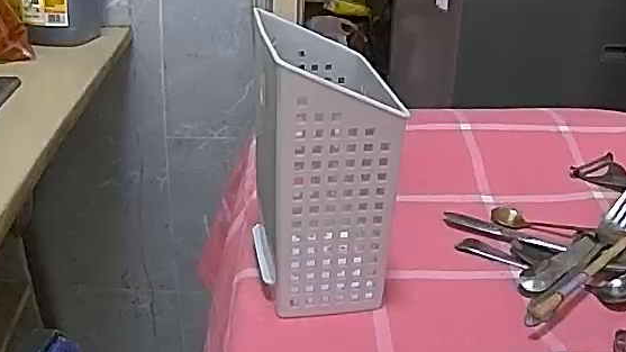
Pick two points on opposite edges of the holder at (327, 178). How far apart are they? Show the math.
Actual size ~ 18.3 cm
Opposite edges: (329, 40), (337, 314)
Size in pixels = sqrt((337 - 329)**2 + (314 - 40)**2) = 274 px
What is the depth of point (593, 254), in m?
0.495
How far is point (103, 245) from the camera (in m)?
1.092
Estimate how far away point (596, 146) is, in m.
0.651
